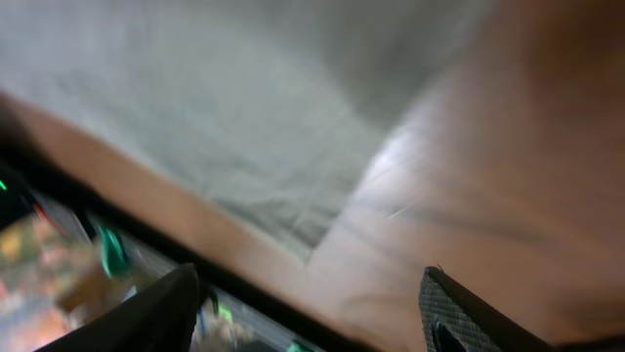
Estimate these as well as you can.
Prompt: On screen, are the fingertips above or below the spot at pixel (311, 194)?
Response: below

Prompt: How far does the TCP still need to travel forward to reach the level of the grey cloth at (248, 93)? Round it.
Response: about 4 inches

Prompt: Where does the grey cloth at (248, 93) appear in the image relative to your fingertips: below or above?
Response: above

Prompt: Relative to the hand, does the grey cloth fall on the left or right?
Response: left

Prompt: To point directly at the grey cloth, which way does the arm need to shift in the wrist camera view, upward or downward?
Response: up

